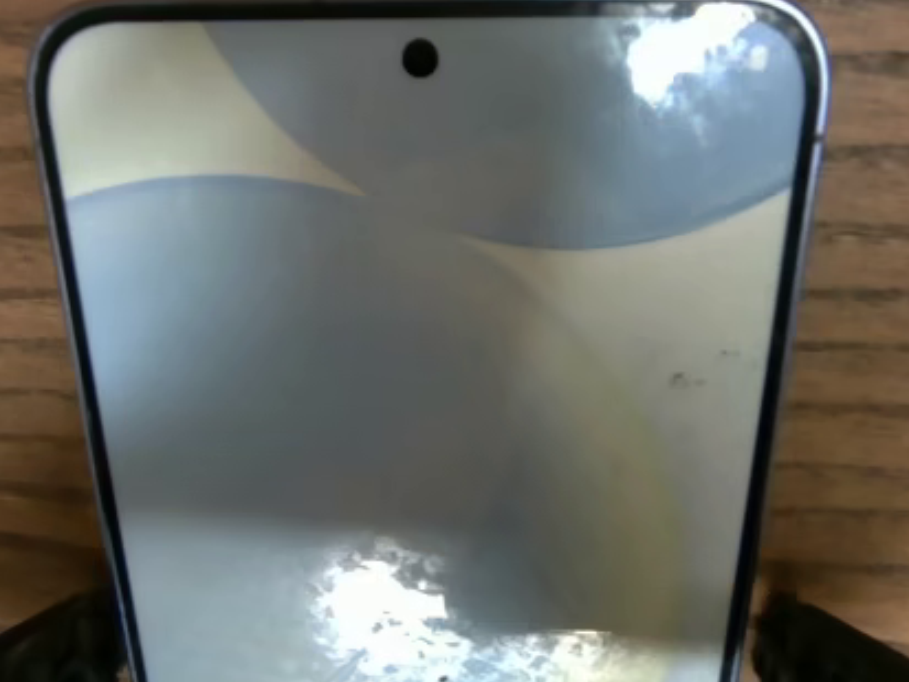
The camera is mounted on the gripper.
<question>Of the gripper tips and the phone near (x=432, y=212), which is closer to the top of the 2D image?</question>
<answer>the phone near (x=432, y=212)</answer>
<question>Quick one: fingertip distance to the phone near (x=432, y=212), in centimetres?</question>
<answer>~5.6 centimetres</answer>
